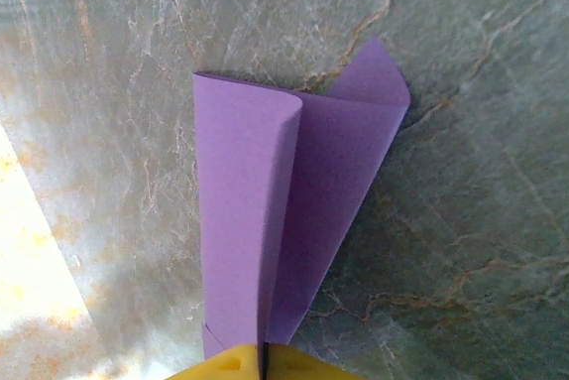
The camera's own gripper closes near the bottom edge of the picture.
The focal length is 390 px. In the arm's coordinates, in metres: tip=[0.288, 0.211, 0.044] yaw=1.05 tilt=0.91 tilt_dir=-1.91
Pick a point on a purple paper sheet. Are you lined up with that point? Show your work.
Purple paper sheet: pixel (289, 160)
Spot straight below the gripper: (346, 311)
Offset right in the picture ~ -0.015 m
Offset up in the picture ~ 0.044 m
Picture right, in the arm's axes = (cos(yaw), sin(yaw)) = (cos(1.05), sin(1.05)) = (0.498, 0.867)
Picture up, in the arm's axes = (-sin(yaw), cos(yaw)) = (-0.867, 0.498)
Move = offset right * picture right + offset up * picture up = -0.015 * (0.498, 0.867) + 0.044 * (-0.867, 0.498) = (-0.046, 0.009) m
Target = tip + move = (0.288, 0.211) + (-0.046, 0.009) = (0.242, 0.220) m
Distance to move = sqrt((-0.046)**2 + 0.009**2) = 0.047 m
Lined up (within 0.02 m)? 0.047 >= 0.02, so no
